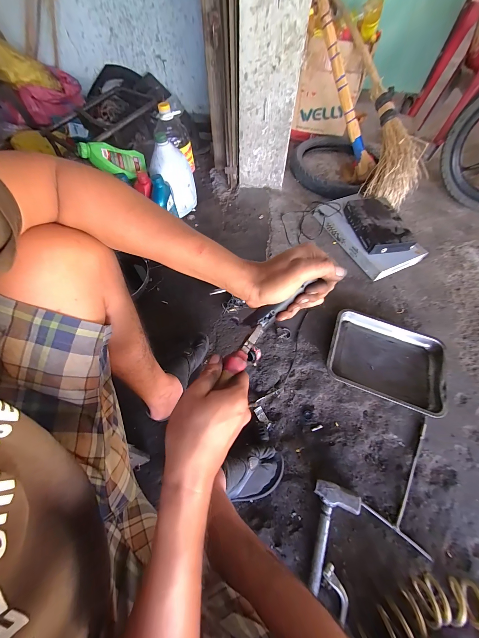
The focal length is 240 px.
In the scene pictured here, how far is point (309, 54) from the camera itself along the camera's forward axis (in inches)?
44.89

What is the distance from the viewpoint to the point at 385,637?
0.46 meters

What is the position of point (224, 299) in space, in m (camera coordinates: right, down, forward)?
(-0.056, -0.073, 0.865)

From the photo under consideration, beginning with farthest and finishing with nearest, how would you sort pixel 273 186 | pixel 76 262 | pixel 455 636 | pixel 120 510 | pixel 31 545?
pixel 273 186
pixel 455 636
pixel 120 510
pixel 76 262
pixel 31 545

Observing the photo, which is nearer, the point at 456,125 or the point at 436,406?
the point at 436,406

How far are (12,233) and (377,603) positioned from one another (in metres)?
0.88

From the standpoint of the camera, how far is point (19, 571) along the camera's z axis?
183 millimetres

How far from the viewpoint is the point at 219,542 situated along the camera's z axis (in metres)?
0.37

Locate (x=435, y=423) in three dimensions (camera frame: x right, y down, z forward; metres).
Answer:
(0.574, 0.307, 0.694)

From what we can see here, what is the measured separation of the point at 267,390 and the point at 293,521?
1.040 feet

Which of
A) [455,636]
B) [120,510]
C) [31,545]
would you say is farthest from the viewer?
[455,636]

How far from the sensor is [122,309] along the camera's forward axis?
36.2 centimetres

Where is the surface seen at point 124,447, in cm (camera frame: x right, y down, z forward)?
(-18.9, 21.2, 39.0)

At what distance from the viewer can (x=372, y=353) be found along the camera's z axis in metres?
0.80

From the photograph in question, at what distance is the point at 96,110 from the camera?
131.7cm

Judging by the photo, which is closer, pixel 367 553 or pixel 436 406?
pixel 367 553

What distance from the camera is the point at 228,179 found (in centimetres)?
116.7

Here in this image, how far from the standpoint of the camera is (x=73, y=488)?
24.7 centimetres

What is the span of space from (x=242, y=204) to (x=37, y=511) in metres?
1.18

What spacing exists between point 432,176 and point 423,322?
3.279ft

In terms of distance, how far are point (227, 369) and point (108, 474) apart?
0.24 meters

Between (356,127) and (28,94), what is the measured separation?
63.79 inches
